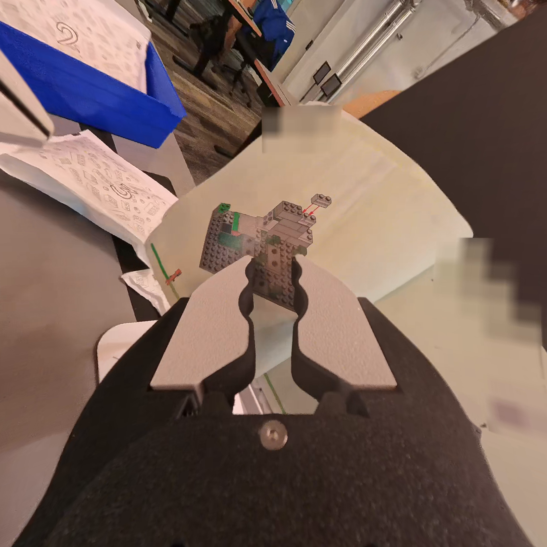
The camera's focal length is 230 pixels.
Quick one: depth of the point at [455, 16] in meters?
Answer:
roughly 3.28 meters
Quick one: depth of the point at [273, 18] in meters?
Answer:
roughly 3.08 meters
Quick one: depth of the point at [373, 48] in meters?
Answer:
roughly 3.75 meters
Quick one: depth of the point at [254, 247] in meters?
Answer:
roughly 0.16 meters
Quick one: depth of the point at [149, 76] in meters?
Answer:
roughly 0.49 meters
